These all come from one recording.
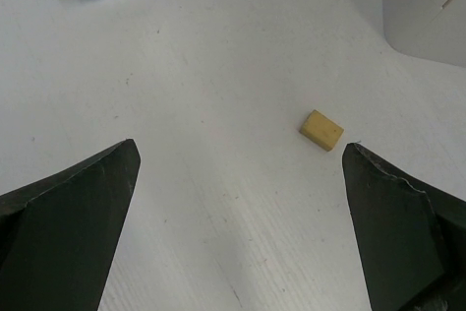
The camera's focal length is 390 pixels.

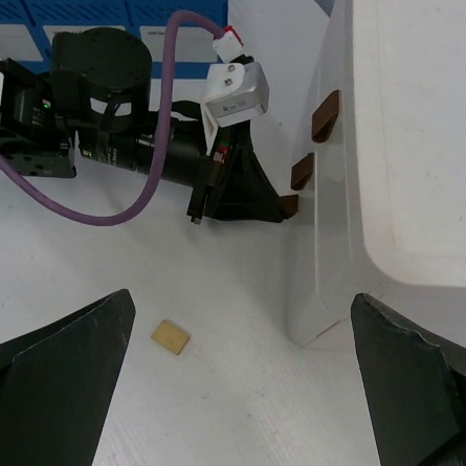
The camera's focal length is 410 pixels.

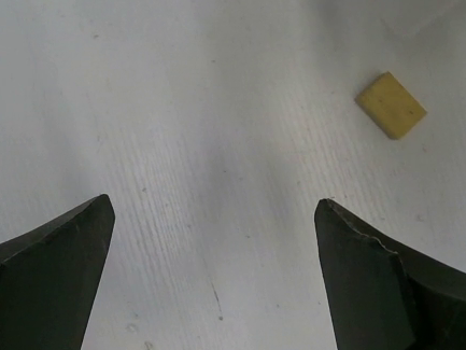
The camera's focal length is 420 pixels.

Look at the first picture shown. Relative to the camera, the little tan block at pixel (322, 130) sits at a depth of 0.333 meters.
